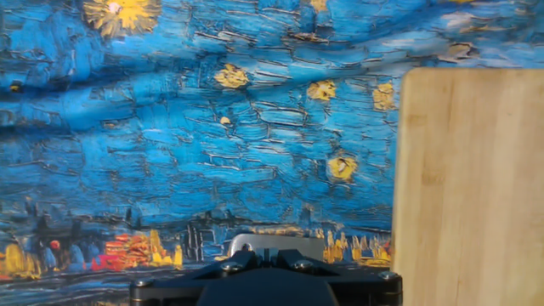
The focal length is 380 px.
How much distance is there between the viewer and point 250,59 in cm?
32.5

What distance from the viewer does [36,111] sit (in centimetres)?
32.8

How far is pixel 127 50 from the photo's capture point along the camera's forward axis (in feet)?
1.06

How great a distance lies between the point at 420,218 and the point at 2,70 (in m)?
0.38

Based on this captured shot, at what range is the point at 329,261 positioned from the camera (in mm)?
356

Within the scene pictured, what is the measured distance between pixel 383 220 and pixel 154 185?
20.9 centimetres

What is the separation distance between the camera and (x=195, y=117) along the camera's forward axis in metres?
0.33

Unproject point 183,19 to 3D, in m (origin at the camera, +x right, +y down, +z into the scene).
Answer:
(-0.076, -0.109, 0.321)

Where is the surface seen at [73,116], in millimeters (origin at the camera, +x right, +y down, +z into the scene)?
(-172, -29, 329)

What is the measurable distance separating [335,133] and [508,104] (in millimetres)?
145

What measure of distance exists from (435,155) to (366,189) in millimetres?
65

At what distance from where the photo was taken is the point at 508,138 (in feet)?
1.07

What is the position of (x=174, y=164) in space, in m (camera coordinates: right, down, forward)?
(-0.088, 0.013, 0.338)

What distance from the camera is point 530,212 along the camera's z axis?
1.106 ft

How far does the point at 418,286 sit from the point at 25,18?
1.337ft

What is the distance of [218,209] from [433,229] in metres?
0.19

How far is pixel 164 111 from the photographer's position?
331 millimetres

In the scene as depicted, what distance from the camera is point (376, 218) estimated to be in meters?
0.35
